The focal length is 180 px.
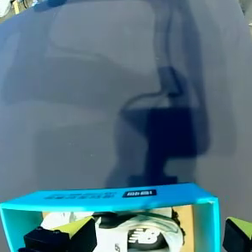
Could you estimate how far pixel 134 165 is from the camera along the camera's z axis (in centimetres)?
36.8

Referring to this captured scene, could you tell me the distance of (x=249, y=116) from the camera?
1.159ft

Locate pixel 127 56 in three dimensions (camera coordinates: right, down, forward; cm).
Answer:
(-0.2, -16.6, 41.6)

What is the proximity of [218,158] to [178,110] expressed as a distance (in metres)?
0.137

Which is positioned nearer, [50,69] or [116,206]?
[116,206]

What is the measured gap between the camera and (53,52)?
450 mm

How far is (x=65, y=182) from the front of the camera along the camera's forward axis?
1.256 feet

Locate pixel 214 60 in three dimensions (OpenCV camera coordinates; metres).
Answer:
(0.208, -0.170, 0.388)

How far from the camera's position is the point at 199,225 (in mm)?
283

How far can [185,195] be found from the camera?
0.240m

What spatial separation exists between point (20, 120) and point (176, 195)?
42.4cm

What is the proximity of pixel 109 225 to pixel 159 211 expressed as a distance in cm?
10.3

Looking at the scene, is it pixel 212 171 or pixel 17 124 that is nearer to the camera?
pixel 212 171

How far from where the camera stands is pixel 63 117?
1.346ft

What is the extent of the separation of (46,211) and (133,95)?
0.285 m

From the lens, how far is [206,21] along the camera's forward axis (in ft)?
1.356

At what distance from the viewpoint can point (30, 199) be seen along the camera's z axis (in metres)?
0.294

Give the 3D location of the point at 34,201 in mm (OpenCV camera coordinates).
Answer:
(-168, 124, 273)

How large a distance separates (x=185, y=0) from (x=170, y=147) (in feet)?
1.462

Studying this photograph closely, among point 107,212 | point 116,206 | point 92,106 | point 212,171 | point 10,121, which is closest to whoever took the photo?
point 116,206

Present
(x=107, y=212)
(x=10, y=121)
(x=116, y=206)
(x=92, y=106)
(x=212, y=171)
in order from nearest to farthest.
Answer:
1. (x=116, y=206)
2. (x=107, y=212)
3. (x=212, y=171)
4. (x=92, y=106)
5. (x=10, y=121)

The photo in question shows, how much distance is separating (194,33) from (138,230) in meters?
0.477

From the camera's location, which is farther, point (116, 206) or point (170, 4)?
point (170, 4)
